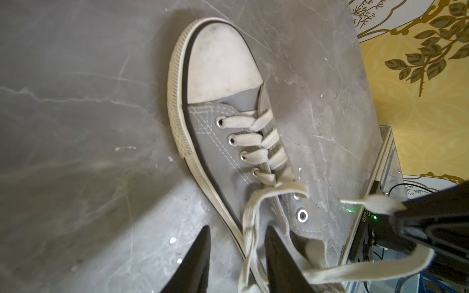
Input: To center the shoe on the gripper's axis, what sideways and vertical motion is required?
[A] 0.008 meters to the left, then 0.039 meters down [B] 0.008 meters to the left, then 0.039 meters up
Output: [B] 0.008 meters to the left, then 0.039 meters up
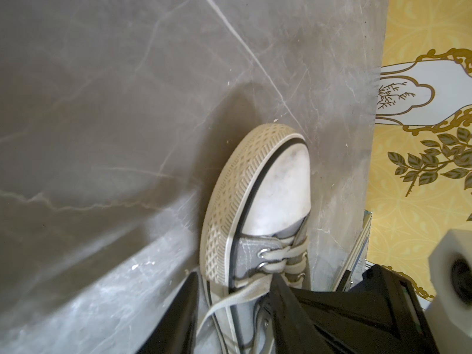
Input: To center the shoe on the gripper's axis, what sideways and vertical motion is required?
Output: 0.013 meters to the right, then 0.003 meters up.
